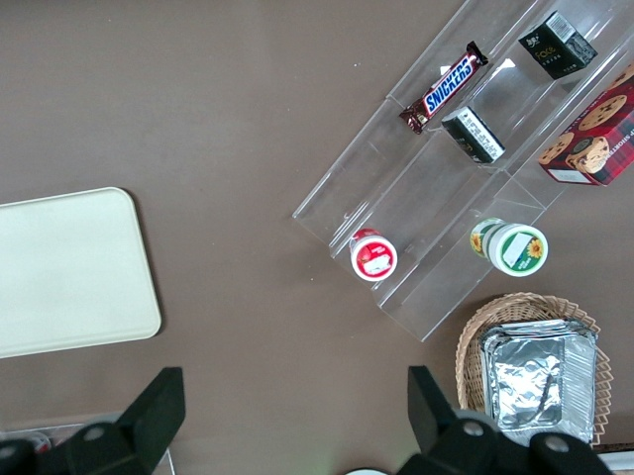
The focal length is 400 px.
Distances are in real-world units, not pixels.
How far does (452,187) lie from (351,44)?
0.254 meters

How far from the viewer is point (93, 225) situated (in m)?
0.611

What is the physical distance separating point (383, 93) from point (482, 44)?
148 millimetres

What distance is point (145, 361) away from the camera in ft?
2.156

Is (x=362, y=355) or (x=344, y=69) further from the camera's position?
(x=362, y=355)

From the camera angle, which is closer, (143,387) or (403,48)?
(403,48)

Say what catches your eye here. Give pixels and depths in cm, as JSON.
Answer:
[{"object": "cream tray", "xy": [68, 273], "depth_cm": 63.0}]

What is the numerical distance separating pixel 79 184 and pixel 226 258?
0.246 m

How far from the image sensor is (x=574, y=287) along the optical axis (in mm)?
622

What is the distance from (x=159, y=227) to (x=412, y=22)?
1.564 ft

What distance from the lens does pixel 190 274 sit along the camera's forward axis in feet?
2.049

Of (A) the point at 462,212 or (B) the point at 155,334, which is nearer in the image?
(A) the point at 462,212

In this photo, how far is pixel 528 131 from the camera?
1.815 feet

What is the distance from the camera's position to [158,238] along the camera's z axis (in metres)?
0.615

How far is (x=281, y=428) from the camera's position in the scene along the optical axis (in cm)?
67.3

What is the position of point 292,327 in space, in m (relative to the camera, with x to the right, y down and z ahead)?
(-0.049, 0.150, 0.637)

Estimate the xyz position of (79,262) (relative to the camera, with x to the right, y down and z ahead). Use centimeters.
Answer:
(-38.5, 4.5, 62.6)

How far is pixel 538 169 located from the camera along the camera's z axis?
0.550 m
